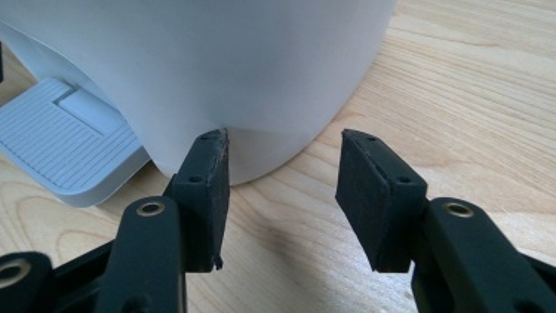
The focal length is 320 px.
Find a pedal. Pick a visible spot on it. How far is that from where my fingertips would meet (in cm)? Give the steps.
Where the fingertips would meet: pixel (284, 164), depth ~ 11.2 cm
Pedal: pixel (57, 141), depth ~ 13.2 cm
Forward = object depth - fingertip depth = 13.2 - 11.2 = 2.0 cm
Right of the fingertips ~ -9.2 cm
Down from the fingertips ~ -0.8 cm
Straight-line distance = sqrt(forward**2 + right**2 + down**2) = sqrt(2.0**2 + (-9.2)**2 + (-0.8)**2) = 9.4 cm
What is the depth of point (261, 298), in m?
0.121
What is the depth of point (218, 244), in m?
0.081
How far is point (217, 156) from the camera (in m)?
0.084
